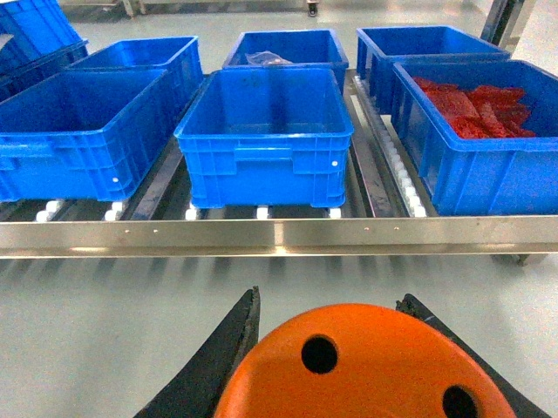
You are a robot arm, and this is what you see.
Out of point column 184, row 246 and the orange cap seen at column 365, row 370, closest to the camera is the orange cap seen at column 365, row 370.
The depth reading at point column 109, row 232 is 27 inches.
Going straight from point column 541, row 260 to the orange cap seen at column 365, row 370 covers 48 inches.
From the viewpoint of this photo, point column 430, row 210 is 29 inches away.
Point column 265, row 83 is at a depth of 38 inches.
